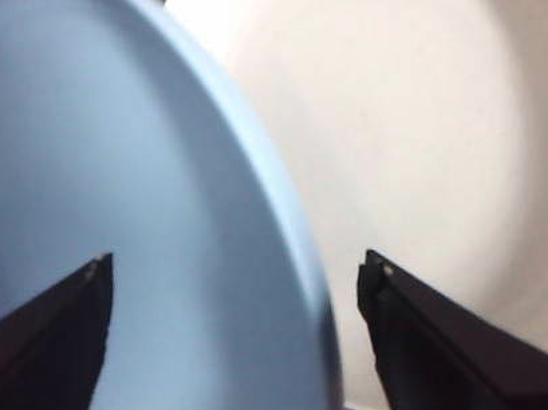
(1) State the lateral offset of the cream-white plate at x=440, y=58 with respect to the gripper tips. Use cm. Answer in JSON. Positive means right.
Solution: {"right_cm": 7.4}
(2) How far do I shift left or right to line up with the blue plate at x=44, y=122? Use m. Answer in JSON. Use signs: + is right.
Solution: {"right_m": -0.061}
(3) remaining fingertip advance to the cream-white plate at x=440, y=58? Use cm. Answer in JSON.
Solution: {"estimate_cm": 10.6}
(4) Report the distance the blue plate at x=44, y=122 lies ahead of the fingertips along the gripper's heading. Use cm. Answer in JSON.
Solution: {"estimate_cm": 6.7}
